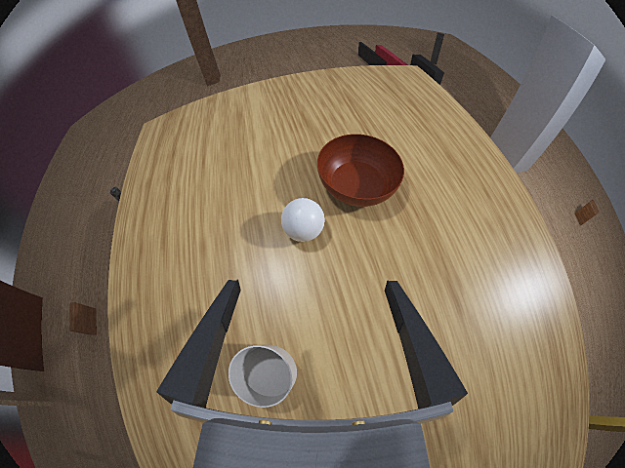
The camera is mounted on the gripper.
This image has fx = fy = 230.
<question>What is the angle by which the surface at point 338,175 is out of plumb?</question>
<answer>88°</answer>
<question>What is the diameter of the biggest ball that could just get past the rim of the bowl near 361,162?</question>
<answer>12.4 cm</answer>
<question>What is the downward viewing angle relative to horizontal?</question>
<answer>65°</answer>
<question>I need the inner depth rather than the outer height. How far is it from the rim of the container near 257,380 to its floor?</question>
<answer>4.3 cm</answer>
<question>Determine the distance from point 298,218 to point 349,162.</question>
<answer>16.1 cm</answer>
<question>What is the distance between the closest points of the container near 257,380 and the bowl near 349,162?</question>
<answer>20.3 cm</answer>
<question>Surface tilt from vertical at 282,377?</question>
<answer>90°</answer>
